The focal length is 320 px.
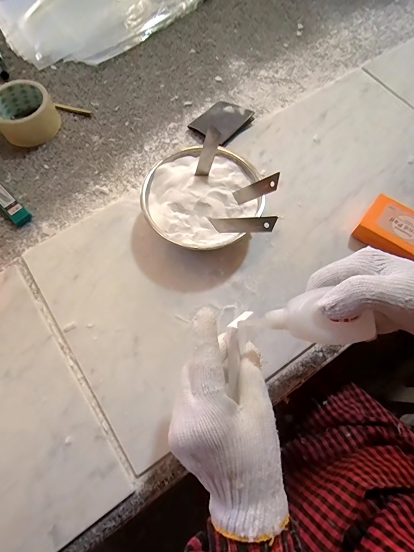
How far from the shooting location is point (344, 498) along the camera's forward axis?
1.045ft

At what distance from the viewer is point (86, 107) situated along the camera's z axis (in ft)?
1.74

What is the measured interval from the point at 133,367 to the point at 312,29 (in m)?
0.68

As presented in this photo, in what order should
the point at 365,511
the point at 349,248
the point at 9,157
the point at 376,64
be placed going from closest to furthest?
the point at 365,511, the point at 349,248, the point at 9,157, the point at 376,64

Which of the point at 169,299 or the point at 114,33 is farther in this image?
the point at 114,33

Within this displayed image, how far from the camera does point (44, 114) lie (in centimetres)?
48.9

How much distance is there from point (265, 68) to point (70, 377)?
58.0cm

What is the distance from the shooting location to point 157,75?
559 mm

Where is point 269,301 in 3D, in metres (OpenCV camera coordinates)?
(0.077, 0.031, 0.390)

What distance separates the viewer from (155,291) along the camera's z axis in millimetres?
395

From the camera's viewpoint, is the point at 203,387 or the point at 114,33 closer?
the point at 203,387

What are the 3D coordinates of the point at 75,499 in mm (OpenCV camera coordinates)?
(-130, 222, 317)

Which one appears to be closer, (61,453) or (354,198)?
(61,453)

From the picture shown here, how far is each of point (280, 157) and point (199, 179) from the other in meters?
0.15

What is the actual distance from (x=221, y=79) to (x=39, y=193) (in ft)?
1.18

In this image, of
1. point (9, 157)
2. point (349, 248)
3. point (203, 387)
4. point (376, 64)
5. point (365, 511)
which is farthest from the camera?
point (376, 64)

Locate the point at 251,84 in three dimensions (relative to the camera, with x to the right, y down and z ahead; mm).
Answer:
(76, -327, 545)

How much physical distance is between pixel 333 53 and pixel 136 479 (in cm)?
72.3

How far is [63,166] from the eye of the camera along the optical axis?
48.6cm

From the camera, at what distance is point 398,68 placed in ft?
1.78

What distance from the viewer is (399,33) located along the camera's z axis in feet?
1.94

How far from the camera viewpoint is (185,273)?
40.5 centimetres

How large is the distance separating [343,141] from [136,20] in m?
0.46
